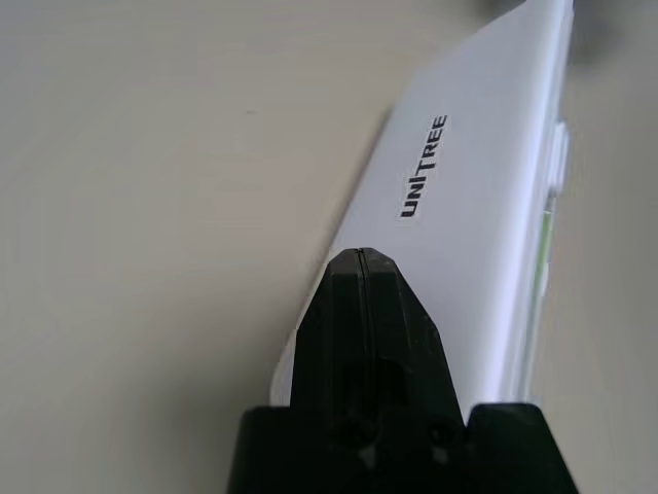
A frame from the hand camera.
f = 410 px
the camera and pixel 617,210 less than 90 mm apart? no
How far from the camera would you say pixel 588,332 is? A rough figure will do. about 180 mm
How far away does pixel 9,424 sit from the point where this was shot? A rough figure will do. about 152 mm
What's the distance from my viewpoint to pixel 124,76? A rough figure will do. about 243 mm
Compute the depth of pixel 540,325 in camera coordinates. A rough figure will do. about 181 mm
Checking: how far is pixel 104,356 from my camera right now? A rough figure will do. about 165 mm
